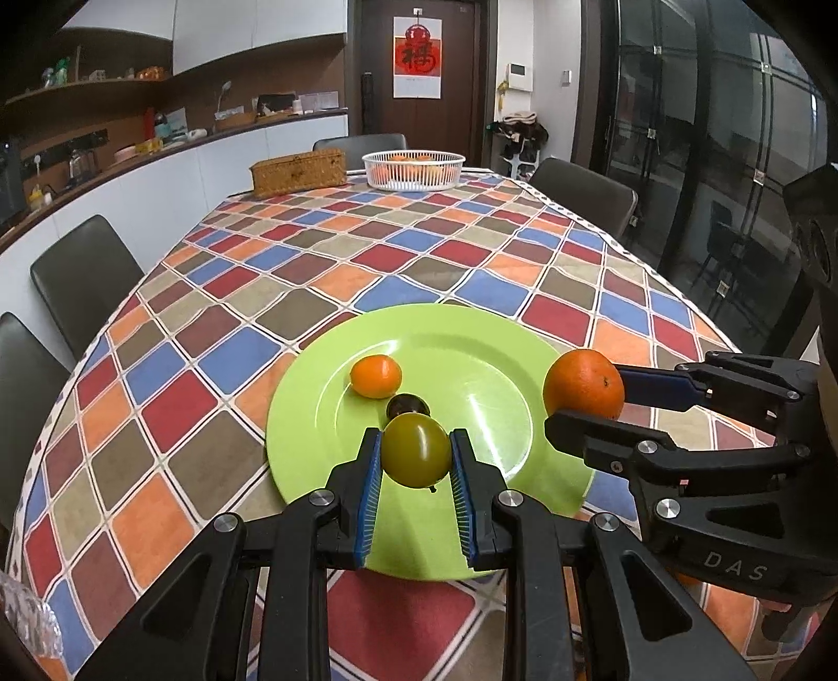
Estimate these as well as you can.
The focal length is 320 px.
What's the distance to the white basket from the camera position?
The camera is separated from the white basket by 676 millimetres.
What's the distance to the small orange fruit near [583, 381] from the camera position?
The camera is separated from the small orange fruit near [583, 381] by 119 millimetres.
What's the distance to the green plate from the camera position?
The camera is separated from the green plate by 250 millimetres.
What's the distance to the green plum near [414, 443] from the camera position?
The camera is separated from the green plum near [414, 443] by 106 millimetres.
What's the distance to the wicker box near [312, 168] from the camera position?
The camera is separated from the wicker box near [312, 168] by 702 millimetres.
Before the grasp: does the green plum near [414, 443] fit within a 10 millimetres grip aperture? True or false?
False.
